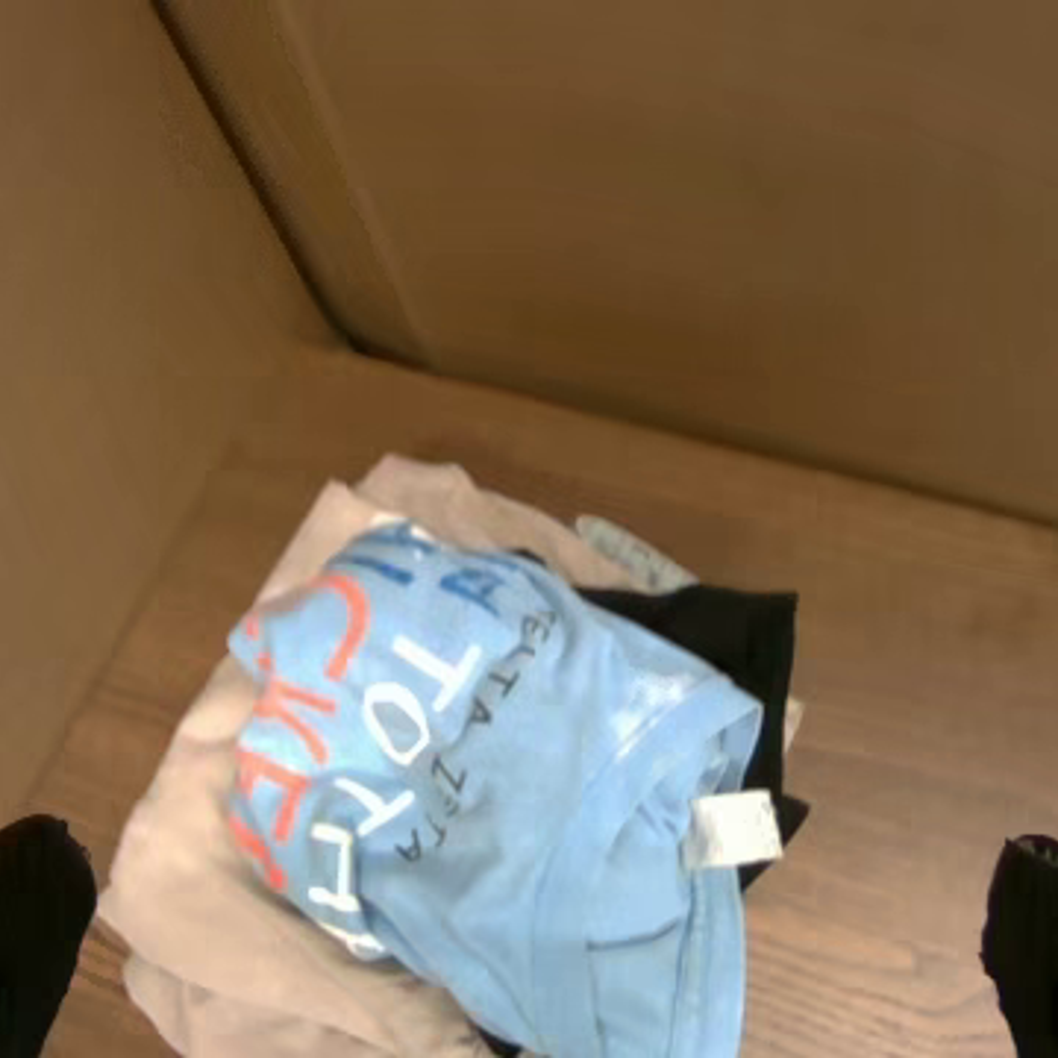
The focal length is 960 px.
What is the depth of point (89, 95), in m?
0.435
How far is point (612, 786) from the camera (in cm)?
37.4
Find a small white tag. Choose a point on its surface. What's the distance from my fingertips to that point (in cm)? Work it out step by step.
Where the fingertips would meet: pixel (527, 870), depth ~ 9.5 cm
Small white tag: pixel (733, 839), depth ~ 37.7 cm
Ahead = object depth - fingertip depth = 37.7 - 9.5 = 28.2 cm
Right of the fingertips ~ 7.9 cm
Down from the fingertips ~ 8.8 cm
Straight-line distance = sqrt(ahead**2 + right**2 + down**2) = sqrt(28.2**2 + 7.9**2 + 8.8**2) = 30.6 cm
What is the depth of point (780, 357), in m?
0.503
